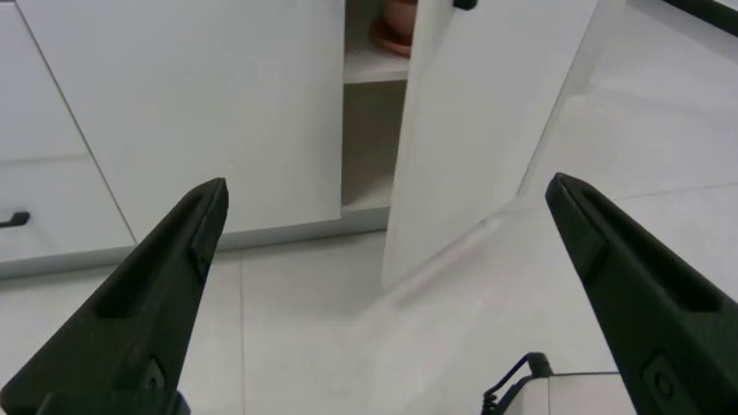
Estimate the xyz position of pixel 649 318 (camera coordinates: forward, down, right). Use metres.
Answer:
(0.090, 0.024, 0.060)

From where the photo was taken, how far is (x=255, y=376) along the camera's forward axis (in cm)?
70.9

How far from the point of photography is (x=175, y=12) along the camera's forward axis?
1.716ft

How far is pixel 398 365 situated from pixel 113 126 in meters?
0.595

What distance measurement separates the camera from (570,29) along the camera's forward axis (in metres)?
0.655

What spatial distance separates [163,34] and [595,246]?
58.3 centimetres

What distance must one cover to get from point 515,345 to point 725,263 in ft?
2.161

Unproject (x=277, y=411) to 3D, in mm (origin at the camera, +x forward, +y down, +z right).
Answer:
(672, 331, -149)

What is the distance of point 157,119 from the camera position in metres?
0.608

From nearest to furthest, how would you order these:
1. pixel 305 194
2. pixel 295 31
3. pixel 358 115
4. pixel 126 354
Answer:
pixel 126 354 < pixel 295 31 < pixel 305 194 < pixel 358 115

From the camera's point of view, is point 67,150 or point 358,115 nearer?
point 67,150

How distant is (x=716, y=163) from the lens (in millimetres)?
1276

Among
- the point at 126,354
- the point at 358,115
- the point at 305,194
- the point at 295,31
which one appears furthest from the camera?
the point at 358,115

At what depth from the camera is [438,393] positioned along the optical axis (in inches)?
27.97

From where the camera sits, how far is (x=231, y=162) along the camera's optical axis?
0.683m

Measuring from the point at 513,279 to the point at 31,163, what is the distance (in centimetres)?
87.2

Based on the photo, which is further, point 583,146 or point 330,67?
point 583,146

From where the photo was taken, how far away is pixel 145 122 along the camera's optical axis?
60.7 centimetres

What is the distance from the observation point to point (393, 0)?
63.9cm

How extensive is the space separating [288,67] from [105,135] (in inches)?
11.26

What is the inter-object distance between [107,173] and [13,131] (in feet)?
0.412

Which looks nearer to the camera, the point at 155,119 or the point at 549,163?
the point at 155,119

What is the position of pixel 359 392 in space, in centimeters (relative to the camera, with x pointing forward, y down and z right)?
(70.2, 31.2, -1.6)
